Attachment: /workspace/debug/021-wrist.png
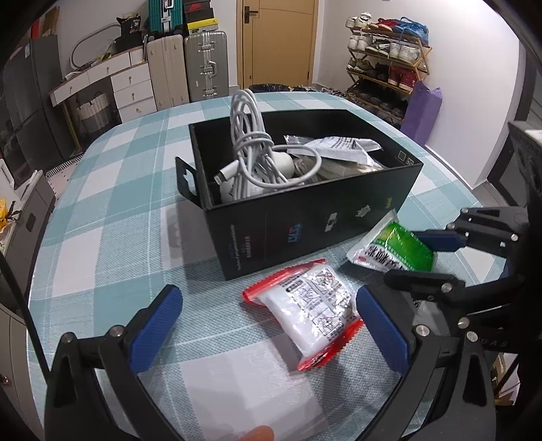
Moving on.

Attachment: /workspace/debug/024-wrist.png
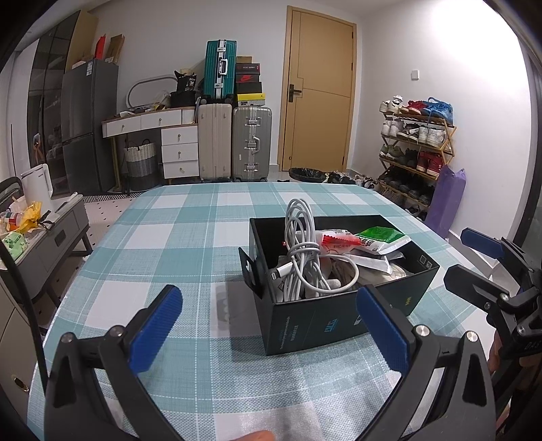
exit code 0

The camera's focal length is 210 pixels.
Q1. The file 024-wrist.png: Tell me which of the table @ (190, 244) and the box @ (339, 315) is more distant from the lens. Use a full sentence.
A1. Between the table @ (190, 244) and the box @ (339, 315), the one lying at greater depth is the table.

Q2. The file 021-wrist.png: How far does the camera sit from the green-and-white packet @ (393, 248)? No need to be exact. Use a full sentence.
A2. The estimated depth of the green-and-white packet @ (393, 248) from the camera is 138 mm.

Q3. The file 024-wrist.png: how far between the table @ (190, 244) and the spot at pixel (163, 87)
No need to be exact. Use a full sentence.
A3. The distance separating the table @ (190, 244) and the spot at pixel (163, 87) is roughly 2138 mm.

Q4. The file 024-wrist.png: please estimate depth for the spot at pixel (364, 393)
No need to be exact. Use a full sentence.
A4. Along the camera's viewing axis, the spot at pixel (364, 393) is 116 mm out.

